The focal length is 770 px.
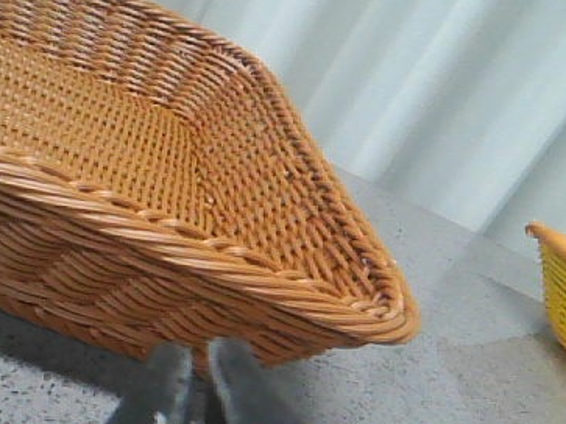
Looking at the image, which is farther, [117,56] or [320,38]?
[320,38]

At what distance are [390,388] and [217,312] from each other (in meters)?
0.15

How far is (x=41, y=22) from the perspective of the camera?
0.47 m

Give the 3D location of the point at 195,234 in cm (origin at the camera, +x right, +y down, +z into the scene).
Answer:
(-2.4, 0.6, 21.5)

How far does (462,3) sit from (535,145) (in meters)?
0.16

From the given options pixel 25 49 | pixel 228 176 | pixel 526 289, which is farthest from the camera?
pixel 526 289

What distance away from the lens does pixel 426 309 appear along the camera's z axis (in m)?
0.49

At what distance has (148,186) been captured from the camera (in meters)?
0.37

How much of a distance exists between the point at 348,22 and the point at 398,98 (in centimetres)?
8.2

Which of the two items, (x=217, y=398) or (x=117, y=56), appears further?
(x=117, y=56)

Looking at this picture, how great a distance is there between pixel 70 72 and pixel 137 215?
0.934 feet

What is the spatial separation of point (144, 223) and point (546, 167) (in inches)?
25.85

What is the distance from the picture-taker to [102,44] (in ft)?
1.58

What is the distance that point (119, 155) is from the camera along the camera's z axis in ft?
1.28

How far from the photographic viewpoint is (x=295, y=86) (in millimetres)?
709

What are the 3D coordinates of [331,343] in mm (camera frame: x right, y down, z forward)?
(15, 41, 243)

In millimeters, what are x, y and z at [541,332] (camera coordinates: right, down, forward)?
(183, 86, 578)

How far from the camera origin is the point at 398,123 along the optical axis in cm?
72.7

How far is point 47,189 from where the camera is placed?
7.53 inches

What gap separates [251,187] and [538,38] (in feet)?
1.53

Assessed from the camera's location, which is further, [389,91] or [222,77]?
[389,91]

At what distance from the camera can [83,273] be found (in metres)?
0.23

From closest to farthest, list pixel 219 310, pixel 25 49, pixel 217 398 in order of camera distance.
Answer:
pixel 217 398 → pixel 219 310 → pixel 25 49
